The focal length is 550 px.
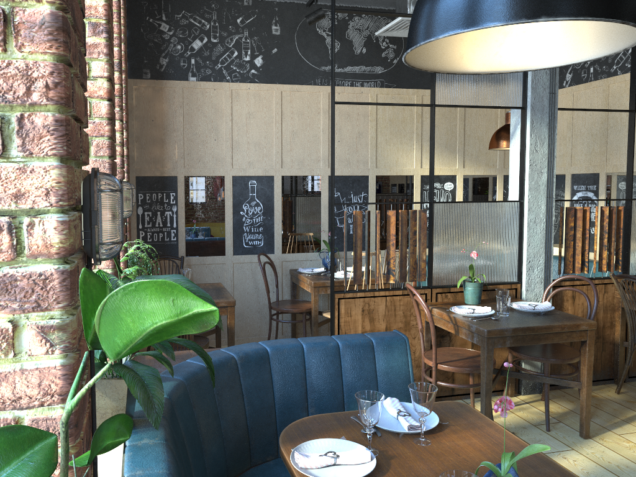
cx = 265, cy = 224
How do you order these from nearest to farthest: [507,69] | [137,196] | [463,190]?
[507,69], [137,196], [463,190]

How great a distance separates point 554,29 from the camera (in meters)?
1.49

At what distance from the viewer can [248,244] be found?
17.4 ft

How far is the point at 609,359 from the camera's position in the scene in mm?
4211

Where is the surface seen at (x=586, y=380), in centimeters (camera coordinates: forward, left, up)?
(327, -192, -93)

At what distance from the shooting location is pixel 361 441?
6.19ft

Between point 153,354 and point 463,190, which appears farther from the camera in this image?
point 463,190

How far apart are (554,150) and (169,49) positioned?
335 cm

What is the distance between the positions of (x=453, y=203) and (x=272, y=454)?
2.27 meters

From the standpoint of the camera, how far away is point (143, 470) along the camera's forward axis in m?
1.40

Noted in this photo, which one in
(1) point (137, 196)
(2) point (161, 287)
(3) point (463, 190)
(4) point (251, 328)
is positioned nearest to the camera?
(2) point (161, 287)

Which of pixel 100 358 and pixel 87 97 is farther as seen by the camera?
pixel 87 97

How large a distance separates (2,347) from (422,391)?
1557mm

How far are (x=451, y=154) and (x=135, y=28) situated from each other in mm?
3387

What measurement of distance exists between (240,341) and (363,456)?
146 inches

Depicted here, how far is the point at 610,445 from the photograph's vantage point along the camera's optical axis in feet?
10.6

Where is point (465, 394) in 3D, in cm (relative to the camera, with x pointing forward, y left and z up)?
(394, -144, -123)

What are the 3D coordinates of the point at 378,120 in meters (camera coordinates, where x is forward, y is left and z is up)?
(5.53, -1.14, 1.05)

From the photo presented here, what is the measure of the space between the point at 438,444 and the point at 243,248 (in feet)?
11.7

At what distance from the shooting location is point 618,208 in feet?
13.7

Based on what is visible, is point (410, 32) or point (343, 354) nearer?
point (410, 32)

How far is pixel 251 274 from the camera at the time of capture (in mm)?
5342

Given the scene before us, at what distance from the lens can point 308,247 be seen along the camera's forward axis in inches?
215
